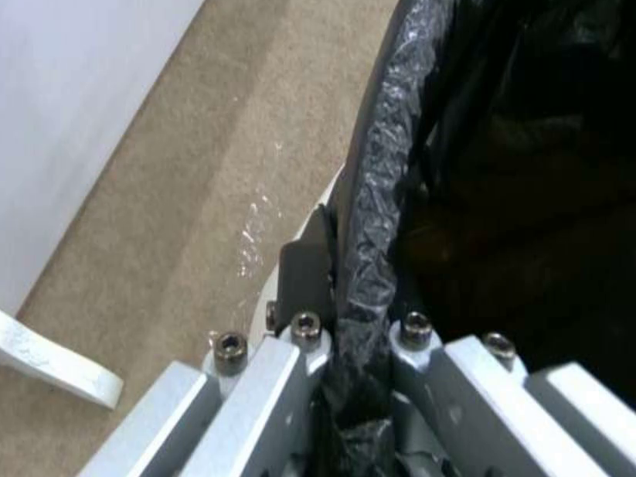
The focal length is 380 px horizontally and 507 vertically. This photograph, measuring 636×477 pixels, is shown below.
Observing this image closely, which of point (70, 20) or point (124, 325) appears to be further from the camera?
point (124, 325)

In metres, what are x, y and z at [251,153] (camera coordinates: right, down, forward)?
(-0.105, -0.100, 0.591)

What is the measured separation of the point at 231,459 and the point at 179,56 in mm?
662

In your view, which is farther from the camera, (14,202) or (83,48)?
(83,48)

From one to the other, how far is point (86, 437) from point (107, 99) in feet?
1.018

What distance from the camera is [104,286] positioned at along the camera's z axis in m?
0.466

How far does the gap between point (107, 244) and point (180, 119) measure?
18.8 cm

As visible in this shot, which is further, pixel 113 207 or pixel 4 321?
pixel 113 207

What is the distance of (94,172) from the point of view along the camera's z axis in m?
0.492

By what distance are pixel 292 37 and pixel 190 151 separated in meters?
0.278

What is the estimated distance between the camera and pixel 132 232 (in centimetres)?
50.1

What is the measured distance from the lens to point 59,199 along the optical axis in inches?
17.23

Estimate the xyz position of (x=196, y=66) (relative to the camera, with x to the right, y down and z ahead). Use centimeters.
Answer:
(-20.8, -22.0, 63.4)

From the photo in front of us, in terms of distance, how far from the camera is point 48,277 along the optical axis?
455 mm

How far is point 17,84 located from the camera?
1.113ft

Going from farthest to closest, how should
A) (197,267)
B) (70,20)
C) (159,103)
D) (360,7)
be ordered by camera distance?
1. (360,7)
2. (159,103)
3. (197,267)
4. (70,20)

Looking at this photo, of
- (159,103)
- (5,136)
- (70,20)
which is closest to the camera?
(5,136)

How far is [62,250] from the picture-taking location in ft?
1.543

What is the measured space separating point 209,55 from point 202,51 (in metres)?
0.015

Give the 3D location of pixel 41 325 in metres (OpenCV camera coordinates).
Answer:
(-0.331, 0.078, 0.434)

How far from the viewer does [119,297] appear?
1.526 feet

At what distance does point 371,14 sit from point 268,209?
439mm

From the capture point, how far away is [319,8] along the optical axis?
768mm
